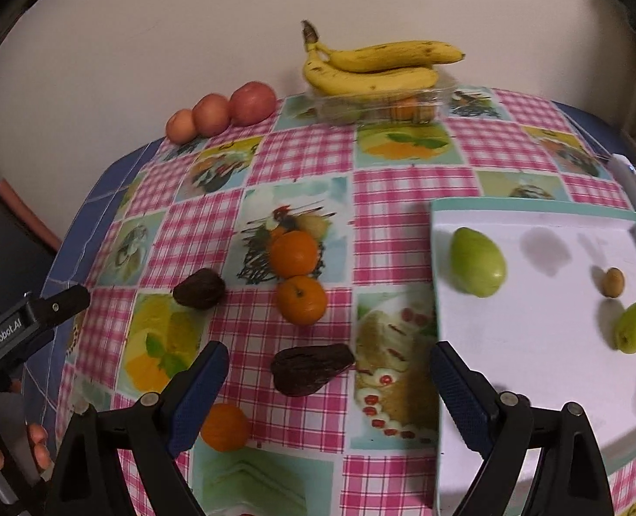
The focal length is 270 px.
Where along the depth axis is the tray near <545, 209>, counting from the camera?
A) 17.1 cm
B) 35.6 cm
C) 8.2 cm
A
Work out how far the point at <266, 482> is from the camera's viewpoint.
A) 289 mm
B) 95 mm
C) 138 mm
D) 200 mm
C
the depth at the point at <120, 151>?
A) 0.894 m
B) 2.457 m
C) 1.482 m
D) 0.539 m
D
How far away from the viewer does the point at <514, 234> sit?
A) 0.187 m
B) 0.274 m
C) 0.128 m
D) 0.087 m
A
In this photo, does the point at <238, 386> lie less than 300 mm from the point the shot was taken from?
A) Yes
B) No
A
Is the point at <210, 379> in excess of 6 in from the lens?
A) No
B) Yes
A
